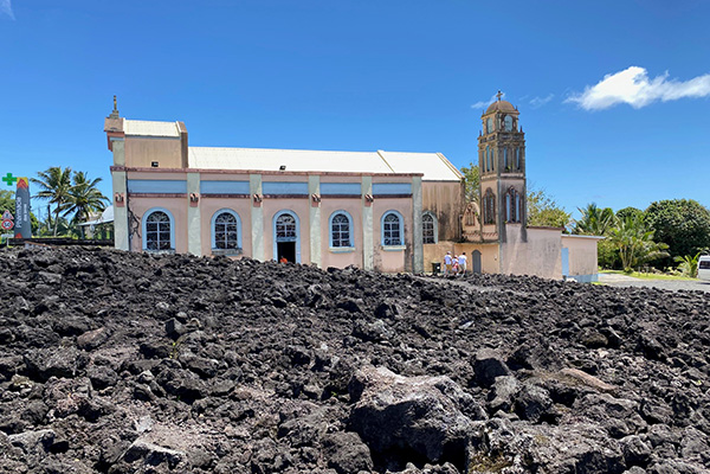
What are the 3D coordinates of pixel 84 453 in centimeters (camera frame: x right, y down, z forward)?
(-213, 170, 402)

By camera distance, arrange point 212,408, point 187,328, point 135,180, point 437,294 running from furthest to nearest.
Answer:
point 135,180
point 437,294
point 187,328
point 212,408

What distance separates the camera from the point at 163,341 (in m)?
6.31

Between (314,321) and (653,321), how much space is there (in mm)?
6205

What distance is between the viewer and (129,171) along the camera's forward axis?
2014 cm

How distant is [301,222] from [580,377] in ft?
58.9

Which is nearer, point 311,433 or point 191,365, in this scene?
point 311,433

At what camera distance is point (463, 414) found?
4305 mm

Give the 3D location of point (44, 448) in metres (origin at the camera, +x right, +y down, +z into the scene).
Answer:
(-2.38, 1.62, 3.91)

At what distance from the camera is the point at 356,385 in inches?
189

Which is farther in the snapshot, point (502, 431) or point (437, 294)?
point (437, 294)

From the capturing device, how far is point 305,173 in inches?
893

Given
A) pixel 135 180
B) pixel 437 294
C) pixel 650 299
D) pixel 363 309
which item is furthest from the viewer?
pixel 135 180

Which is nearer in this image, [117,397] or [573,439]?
[573,439]

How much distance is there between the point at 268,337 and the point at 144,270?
4.67 meters

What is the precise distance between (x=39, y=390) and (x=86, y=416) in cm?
72

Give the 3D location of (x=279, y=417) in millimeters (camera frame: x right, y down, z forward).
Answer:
(-682, 1637, 4629)

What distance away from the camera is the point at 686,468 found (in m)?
3.75

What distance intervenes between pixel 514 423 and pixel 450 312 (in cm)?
485

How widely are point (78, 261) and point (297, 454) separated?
25.3ft

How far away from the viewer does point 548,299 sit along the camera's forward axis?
38.5 feet

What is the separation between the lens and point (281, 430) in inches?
170

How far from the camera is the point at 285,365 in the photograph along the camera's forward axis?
5867 millimetres
